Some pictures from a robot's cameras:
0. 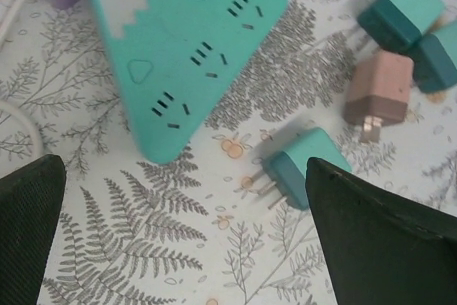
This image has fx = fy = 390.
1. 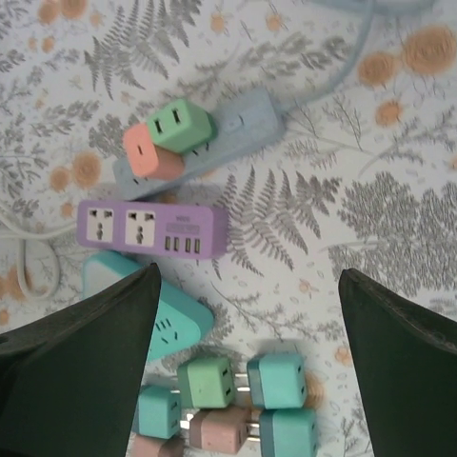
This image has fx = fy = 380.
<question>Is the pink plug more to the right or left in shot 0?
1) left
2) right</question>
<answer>2</answer>
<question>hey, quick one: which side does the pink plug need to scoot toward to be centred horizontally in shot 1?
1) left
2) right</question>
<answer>2</answer>
